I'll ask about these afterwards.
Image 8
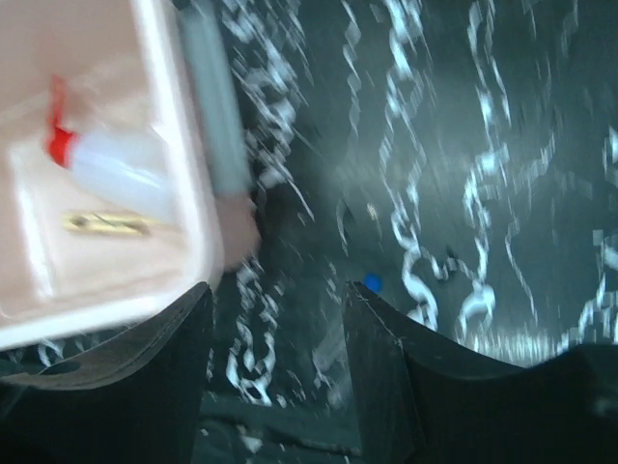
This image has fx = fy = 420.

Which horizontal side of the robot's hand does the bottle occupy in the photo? left
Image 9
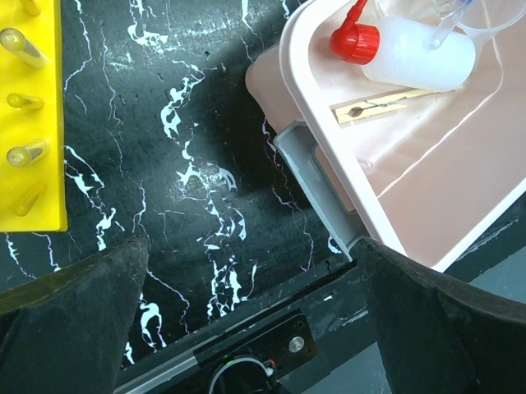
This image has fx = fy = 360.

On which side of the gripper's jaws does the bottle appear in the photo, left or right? right
